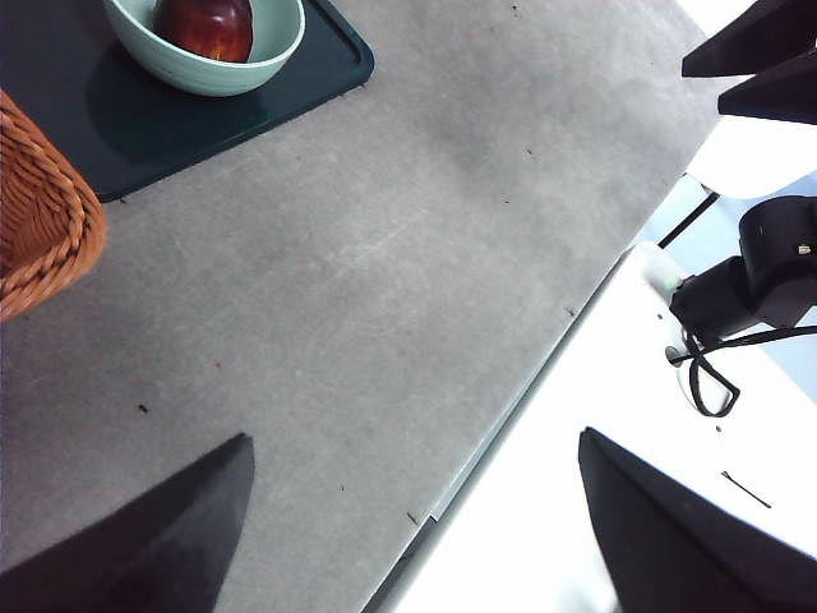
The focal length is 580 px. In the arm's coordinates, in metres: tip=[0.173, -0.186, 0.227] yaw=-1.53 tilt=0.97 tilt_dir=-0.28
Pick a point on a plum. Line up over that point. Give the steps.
Plum: pixel (207, 27)
Going straight down, the gripper lands at: (246, 570)
Gap right in the picture: about -0.078 m
Gap up in the picture: about 0.288 m
Picture right, in the arm's axes = (cos(yaw), sin(yaw)) = (cos(-1.53), sin(-1.53)) = (0.041, -0.999)
Picture up, in the arm's axes = (-sin(yaw), cos(yaw)) = (0.999, 0.041)
Move = gap right * picture right + gap up * picture up = -0.078 * (0.041, -0.999) + 0.288 * (0.999, 0.041) = (0.285, 0.090) m
New position = tip + move = (0.173, -0.186) + (0.285, 0.090) = (0.458, -0.096) m
Length of the move = sqrt(0.285^2 + 0.090^2) = 0.299 m
Lined up before moving (within 0.02 m)? 0.299 >= 0.02, so no
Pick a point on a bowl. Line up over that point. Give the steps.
Bowl: pixel (204, 70)
Going straight down, the gripper lands at: (246, 570)
Gap right in the picture: about -0.073 m
Gap up in the picture: about 0.253 m
Picture right, in the arm's axes = (cos(yaw), sin(yaw)) = (cos(-1.53), sin(-1.53)) = (0.041, -0.999)
Picture up, in the arm's axes = (-sin(yaw), cos(yaw)) = (0.999, 0.041)
Move = gap right * picture right + gap up * picture up = -0.073 * (0.041, -0.999) + 0.253 * (0.999, 0.041) = (0.250, 0.083) m
New position = tip + move = (0.173, -0.186) + (0.250, 0.083) = (0.423, -0.103) m
Length of the move = sqrt(0.250^2 + 0.083^2) = 0.263 m
Lined up before moving (within 0.02 m)? 0.263 >= 0.02, so no
